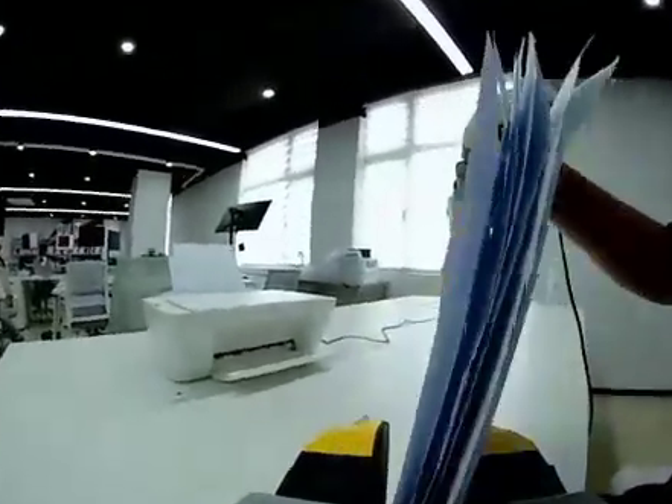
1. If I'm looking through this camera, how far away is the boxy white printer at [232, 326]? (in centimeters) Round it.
Approximately 62 cm.
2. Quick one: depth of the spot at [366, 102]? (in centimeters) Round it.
I'd say 328 cm.
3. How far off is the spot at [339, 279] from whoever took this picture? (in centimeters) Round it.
Its depth is about 278 cm.
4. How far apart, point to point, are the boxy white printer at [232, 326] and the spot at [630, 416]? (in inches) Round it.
Straight line: 88 in.
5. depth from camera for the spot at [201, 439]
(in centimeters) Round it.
About 35 cm.
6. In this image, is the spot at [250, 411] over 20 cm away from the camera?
Yes
